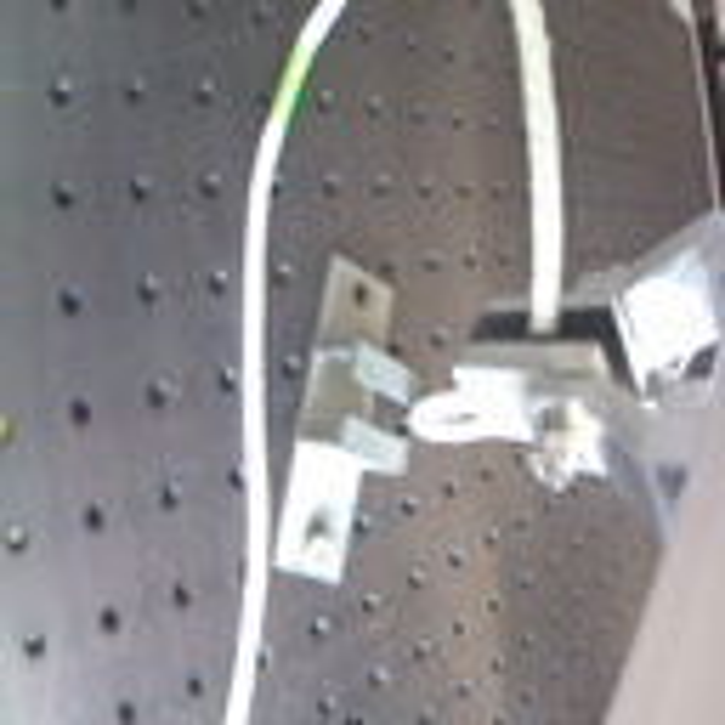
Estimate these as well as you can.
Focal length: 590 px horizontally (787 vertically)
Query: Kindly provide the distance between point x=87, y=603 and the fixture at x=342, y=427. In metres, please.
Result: Best guess: 0.084 m.
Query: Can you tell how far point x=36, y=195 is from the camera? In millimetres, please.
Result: It's about 146 mm away.
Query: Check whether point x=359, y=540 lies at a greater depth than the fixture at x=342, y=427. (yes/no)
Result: Yes
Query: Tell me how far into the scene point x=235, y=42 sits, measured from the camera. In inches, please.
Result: Somewhere near 7.2 in.
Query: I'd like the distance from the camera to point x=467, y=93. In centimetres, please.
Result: Roughly 25.3 cm.
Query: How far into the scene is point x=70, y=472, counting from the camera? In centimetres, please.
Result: 15.0 cm.
